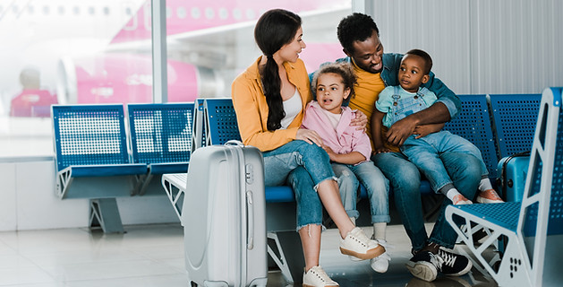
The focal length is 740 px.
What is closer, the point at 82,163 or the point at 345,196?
the point at 345,196

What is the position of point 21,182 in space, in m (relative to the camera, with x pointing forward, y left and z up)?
(6.33, 2.22, -0.33)

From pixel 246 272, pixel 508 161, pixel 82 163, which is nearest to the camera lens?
pixel 246 272

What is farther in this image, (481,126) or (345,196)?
(481,126)

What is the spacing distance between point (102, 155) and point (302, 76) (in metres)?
2.86

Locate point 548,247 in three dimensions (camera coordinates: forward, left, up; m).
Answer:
(2.30, -0.83, -0.32)

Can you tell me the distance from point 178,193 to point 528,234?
220 cm

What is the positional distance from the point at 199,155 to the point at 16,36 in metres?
3.89

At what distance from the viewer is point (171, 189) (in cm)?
427

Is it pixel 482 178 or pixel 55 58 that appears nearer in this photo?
pixel 482 178

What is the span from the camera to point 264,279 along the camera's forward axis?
3.29 metres

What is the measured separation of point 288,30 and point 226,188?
998mm

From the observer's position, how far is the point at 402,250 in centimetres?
488

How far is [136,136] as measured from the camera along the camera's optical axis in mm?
6406

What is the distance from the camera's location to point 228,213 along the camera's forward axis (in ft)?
10.6

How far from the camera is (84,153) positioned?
20.5 feet

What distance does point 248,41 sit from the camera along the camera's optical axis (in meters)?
7.32

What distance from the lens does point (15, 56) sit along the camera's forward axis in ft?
21.6

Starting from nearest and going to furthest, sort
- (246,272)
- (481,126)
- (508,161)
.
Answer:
(246,272) → (508,161) → (481,126)

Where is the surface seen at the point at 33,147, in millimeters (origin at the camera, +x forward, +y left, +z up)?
(6570, 2199, -36)

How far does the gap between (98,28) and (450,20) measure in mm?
3288

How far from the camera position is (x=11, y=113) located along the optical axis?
6.57 m

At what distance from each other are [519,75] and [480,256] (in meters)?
4.94
